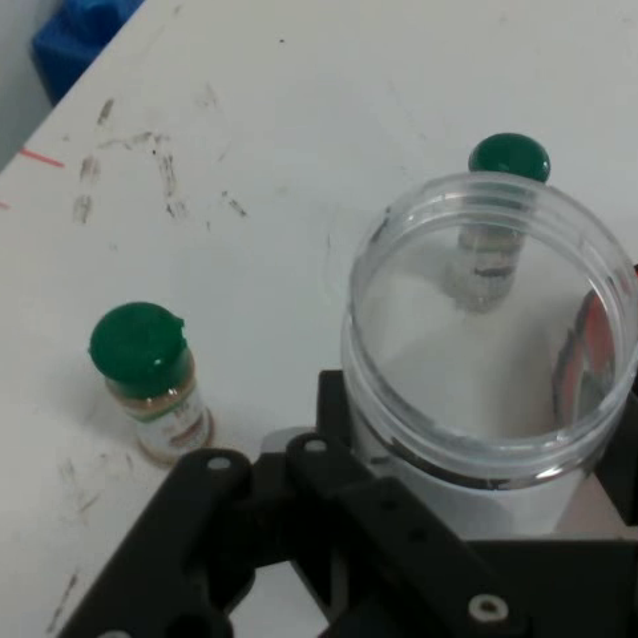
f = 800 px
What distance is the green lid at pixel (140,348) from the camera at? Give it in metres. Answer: Roughly 0.323 metres
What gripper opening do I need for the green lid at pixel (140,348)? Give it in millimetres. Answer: Roughly 37 millimetres
